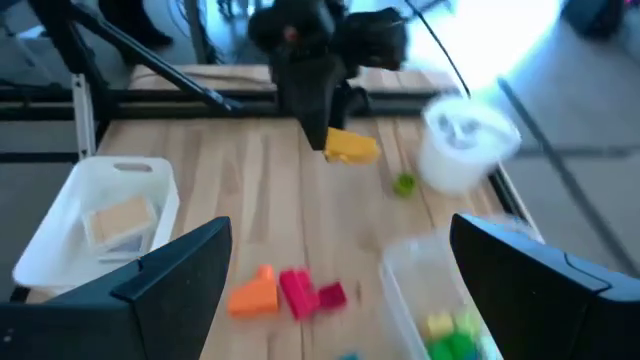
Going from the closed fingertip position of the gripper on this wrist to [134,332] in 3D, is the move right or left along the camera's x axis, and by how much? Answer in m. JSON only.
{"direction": "left", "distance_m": 0.044}

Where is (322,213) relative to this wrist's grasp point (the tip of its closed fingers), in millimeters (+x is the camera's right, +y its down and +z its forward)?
(-3, 36, 431)

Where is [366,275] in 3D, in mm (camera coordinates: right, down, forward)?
(71, 139, 477)

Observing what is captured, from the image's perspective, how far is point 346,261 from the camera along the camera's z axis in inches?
19.23

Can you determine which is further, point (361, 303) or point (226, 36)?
point (226, 36)

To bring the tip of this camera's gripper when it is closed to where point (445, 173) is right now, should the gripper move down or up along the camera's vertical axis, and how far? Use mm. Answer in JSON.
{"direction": "up", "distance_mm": 30}

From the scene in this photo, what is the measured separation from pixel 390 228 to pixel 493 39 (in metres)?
2.632

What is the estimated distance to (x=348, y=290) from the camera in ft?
1.514

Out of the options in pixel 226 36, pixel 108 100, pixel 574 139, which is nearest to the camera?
pixel 108 100

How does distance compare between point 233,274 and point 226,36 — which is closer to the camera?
point 233,274

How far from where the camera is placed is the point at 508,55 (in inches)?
93.97

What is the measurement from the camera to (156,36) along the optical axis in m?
2.029

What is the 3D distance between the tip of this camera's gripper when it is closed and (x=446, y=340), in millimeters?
334

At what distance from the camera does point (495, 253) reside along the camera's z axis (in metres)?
0.084

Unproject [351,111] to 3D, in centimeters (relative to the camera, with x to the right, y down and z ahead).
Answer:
(3.7, -7.6, 35.9)

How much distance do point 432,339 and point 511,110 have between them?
1998mm

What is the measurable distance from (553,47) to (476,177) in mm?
2704

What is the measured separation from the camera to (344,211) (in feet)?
1.788

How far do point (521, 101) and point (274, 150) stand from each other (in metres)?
2.032

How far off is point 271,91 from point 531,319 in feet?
2.262

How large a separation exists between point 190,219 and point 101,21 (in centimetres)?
33.7

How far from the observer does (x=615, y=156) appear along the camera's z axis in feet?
5.867

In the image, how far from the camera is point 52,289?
0.376 m

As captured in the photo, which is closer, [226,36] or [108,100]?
[108,100]

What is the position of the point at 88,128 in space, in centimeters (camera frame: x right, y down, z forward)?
(-41.0, -9.2, 57.6)

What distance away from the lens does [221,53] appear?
2099 mm

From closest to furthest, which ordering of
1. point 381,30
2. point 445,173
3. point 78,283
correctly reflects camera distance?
point 381,30, point 78,283, point 445,173
